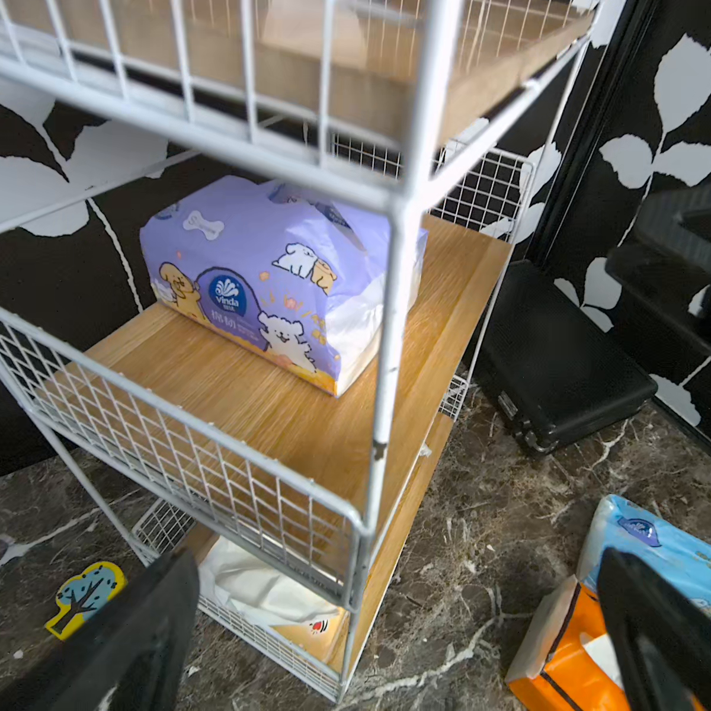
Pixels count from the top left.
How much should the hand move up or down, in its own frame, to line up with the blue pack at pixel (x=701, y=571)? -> down: 27.7 cm
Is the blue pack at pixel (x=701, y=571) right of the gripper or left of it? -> right
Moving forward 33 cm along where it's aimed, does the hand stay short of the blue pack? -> no
